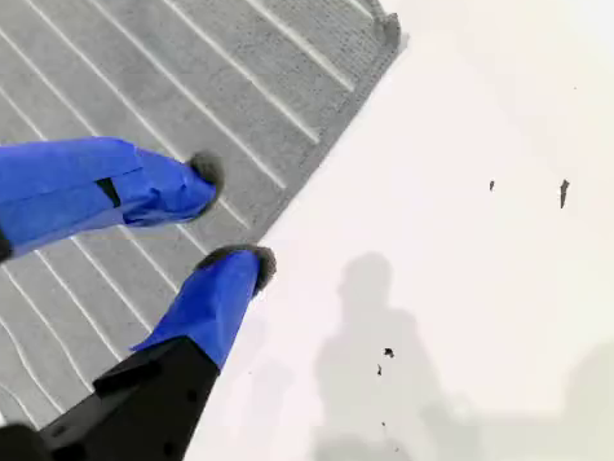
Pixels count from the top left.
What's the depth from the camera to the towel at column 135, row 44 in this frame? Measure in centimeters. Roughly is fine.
29

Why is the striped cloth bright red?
The striped cloth is actually grey, with lighter stripes.

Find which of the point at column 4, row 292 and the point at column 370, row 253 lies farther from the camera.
point at column 4, row 292

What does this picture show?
Two blue-covered gripper fingers with dark tips reach over a grey striped cloth lying on a white surface.

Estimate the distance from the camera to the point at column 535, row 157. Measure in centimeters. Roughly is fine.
20

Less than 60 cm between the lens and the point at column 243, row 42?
yes

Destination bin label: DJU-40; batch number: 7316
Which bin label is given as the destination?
DJU-40

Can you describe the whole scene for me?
A grey cloth with pale stripes lies across the upper left of a white surface, with a gripper's two blue-wrapped fingers over it near its edge. The rest of the surface is mostly bare, with a few small dark marks and soft shadows, one shaped like a person's head and shoulders.

